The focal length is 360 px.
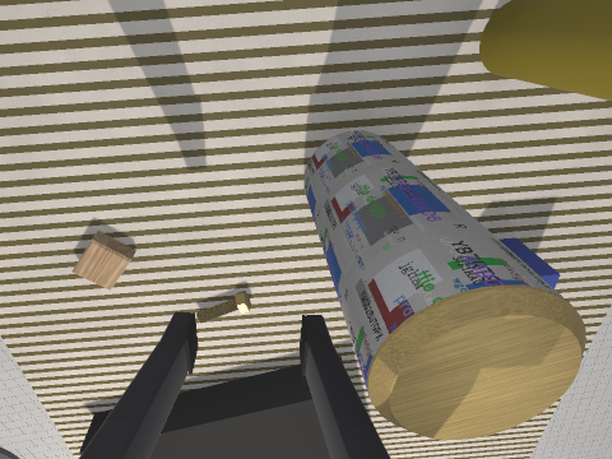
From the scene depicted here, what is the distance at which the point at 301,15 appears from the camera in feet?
0.54

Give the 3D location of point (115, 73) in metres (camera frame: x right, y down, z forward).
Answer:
(-0.090, -0.073, 0.163)

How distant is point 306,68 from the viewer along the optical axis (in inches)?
6.89

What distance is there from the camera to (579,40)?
129mm

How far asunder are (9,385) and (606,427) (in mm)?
523

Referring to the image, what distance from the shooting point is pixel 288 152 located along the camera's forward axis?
194 mm

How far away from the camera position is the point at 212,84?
0.17 m

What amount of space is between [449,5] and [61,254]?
243 millimetres

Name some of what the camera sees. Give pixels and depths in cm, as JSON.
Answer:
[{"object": "cylinder", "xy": [590, 49], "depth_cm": 12.5}, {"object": "bolt", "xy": [226, 307], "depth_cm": 23.1}, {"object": "can", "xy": [435, 298], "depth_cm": 8.3}, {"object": "block", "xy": [103, 260], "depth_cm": 19.8}]

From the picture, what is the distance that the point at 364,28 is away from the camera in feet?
0.56

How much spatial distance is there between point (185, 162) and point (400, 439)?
31.6 centimetres

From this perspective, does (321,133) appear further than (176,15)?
Yes

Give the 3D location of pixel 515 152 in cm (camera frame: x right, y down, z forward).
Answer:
(11.4, -4.2, 21.3)

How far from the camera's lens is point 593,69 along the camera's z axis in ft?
0.41

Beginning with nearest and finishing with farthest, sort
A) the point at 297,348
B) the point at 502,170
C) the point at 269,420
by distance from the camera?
the point at 502,170 < the point at 297,348 < the point at 269,420

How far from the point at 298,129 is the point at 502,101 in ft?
0.34

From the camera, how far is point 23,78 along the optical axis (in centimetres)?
15.8

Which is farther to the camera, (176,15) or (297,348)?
(297,348)
